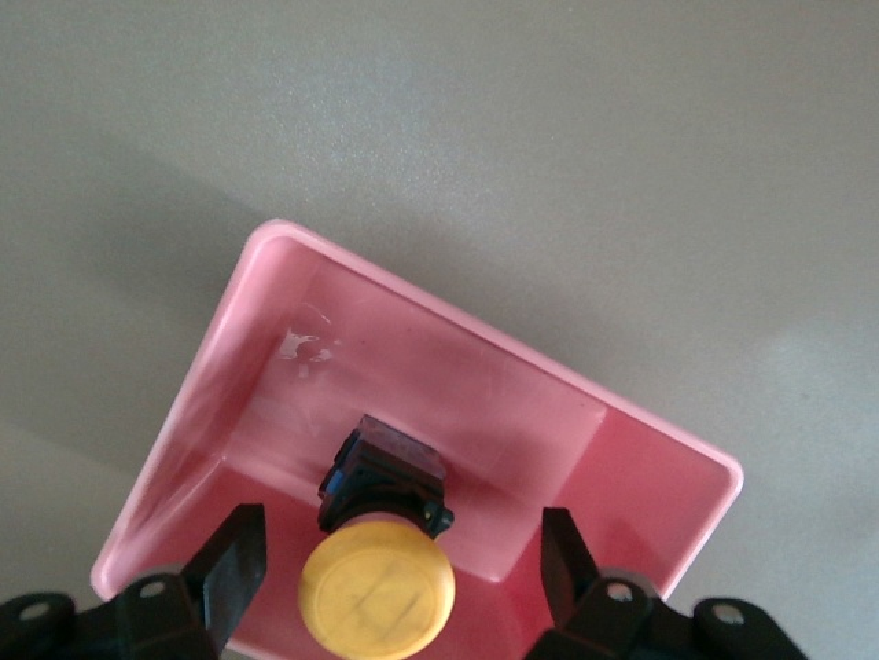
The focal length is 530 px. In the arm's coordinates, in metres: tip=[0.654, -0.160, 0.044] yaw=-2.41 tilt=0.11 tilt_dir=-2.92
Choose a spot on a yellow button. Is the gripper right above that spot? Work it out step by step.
Yellow button: pixel (377, 585)
Going straight down, the gripper lands at: (408, 525)
Gap right in the picture ~ -0.008 m
Gap up in the picture ~ 0.005 m (measured in the arm's xy plane; from this camera angle, the point appears below the landing spot)
Picture right, in the arm's axes = (cos(yaw), sin(yaw)) = (cos(-2.41), sin(-2.41)) = (-0.744, -0.668)
Picture up, in the arm's axes = (-sin(yaw), cos(yaw)) = (0.668, -0.744)
Move = gap right * picture right + gap up * picture up = -0.008 * (-0.744, -0.668) + 0.005 * (0.668, -0.744) = (0.009, 0.002) m
New position = tip + move = (0.654, -0.160) + (0.009, 0.002) = (0.663, -0.158) m
Distance to move = sqrt(0.009**2 + 0.002**2) = 0.009 m
Lined up (within 0.02 m)? 0.009 < 0.02, so yes
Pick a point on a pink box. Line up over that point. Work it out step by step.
Pink box: pixel (322, 340)
Going straight down, the gripper lands at: (408, 525)
Gap right in the picture ~ -0.028 m
Gap up in the picture ~ 0.051 m
Picture right, in the arm's axes = (cos(yaw), sin(yaw)) = (cos(-2.41), sin(-2.41)) = (-0.744, -0.668)
Picture up, in the arm's axes = (-sin(yaw), cos(yaw)) = (0.668, -0.744)
Move = gap right * picture right + gap up * picture up = -0.028 * (-0.744, -0.668) + 0.051 * (0.668, -0.744) = (0.055, -0.019) m
New position = tip + move = (0.654, -0.160) + (0.055, -0.019) = (0.709, -0.179) m
Distance to move = sqrt(0.055**2 + (-0.019)**2) = 0.058 m
Already lined up (within 0.02 m)? 0.058 >= 0.02, so no
